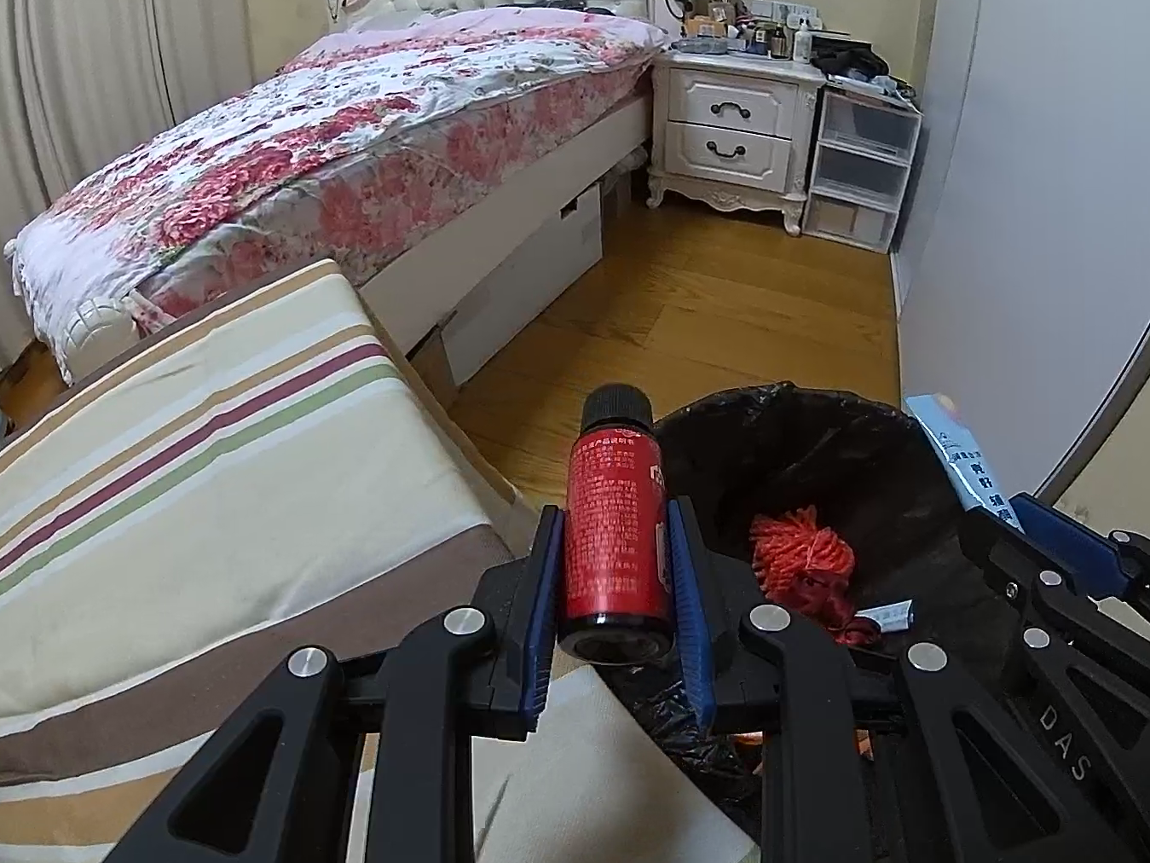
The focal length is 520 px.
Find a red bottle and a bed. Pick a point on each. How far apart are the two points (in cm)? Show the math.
Red bottle: at (615, 527), depth ≈ 10.6 cm
Bed: at (353, 143), depth ≈ 61.5 cm
Difference across the image ≈ 53.1 cm
Depth difference = 61.5 - 10.6 = 50.9 cm
Total distance = √(difference across the image² + depth difference²) = √(53.1² + 50.9²) = 73.6 cm
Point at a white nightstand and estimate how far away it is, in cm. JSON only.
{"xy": [732, 135], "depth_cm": 148.3}
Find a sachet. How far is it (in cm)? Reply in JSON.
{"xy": [962, 459], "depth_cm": 15.2}
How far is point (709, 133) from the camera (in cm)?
150.4
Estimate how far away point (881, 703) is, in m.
0.060
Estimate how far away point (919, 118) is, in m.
1.246
